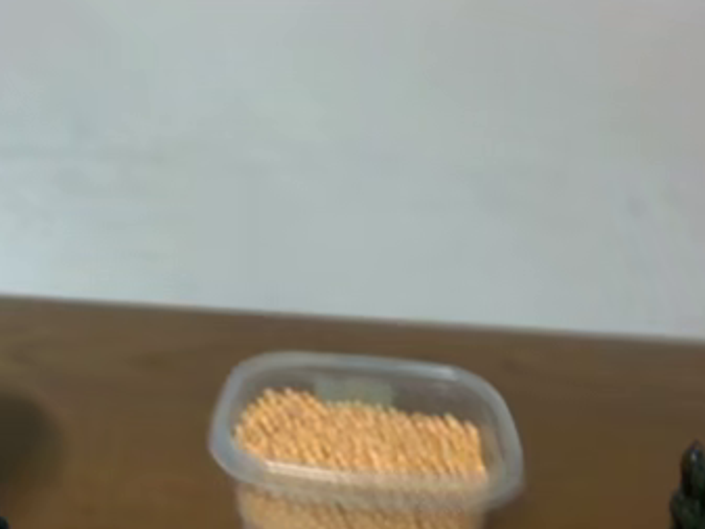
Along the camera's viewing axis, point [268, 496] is 32.7 centimeters out.
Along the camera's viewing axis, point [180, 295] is 63.0 centimeters out.
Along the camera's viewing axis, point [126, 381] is 50.2 centimeters out.
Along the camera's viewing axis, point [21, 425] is 44.1 centimeters out.
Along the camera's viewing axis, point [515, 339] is 62.9 centimeters out.
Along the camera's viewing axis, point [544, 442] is 47.6 centimeters out.
